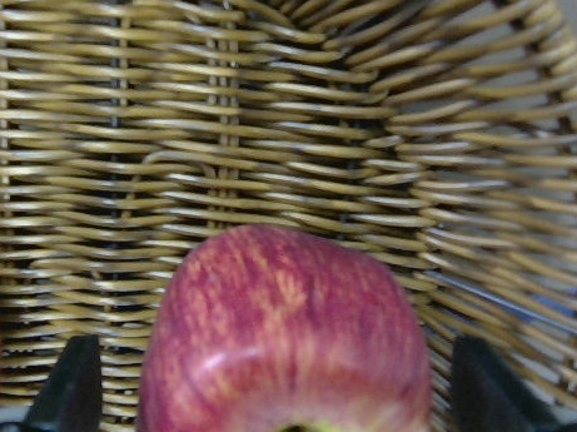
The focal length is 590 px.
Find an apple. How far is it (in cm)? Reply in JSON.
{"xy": [289, 356], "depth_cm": 12.5}
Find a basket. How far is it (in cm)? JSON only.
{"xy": [89, 68], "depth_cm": 17.0}
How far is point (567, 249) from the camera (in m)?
0.156
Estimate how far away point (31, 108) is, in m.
0.176
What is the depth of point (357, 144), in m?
0.180
